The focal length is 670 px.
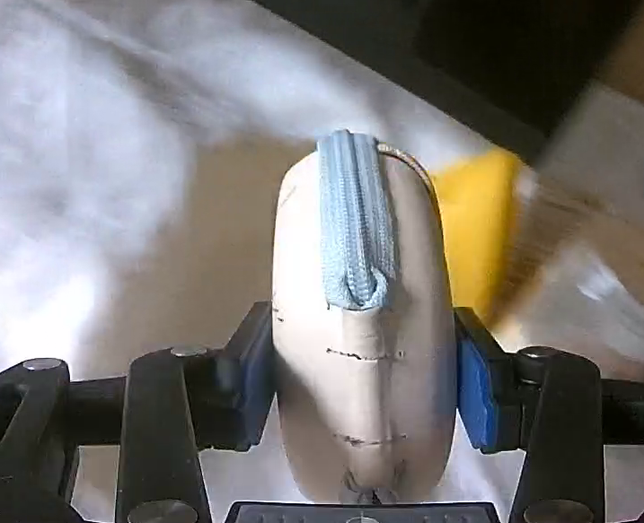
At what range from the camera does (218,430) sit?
0.113m

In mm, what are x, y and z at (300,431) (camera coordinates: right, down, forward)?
(-4, 34, 132)

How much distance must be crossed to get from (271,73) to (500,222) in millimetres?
184

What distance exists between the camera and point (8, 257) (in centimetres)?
23.5

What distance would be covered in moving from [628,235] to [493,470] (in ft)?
0.437

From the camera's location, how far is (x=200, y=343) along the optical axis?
28.7 centimetres

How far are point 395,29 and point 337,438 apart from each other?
0.269m

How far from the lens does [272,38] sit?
0.411 meters

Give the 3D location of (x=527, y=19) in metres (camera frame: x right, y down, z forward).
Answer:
(0.107, -0.124, 0.323)

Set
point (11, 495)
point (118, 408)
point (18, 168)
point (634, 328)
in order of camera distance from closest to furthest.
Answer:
point (11, 495), point (118, 408), point (18, 168), point (634, 328)

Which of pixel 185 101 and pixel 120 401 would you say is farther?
pixel 185 101

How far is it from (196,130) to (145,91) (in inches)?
1.23

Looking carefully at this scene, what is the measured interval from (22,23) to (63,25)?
2.1cm

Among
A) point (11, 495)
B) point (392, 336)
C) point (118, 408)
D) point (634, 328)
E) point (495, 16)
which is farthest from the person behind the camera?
point (495, 16)

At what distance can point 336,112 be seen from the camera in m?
0.411

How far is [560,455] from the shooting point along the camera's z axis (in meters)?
0.079

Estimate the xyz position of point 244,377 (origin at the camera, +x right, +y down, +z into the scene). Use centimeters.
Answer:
(-1.4, 2.0, 11.7)

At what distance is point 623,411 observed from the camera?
0.313 feet

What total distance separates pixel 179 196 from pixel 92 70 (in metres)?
0.077

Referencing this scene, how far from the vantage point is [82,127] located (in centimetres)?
27.5

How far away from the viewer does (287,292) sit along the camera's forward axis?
0.428 feet

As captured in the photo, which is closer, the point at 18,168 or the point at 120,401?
the point at 120,401

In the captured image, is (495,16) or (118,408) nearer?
(118,408)
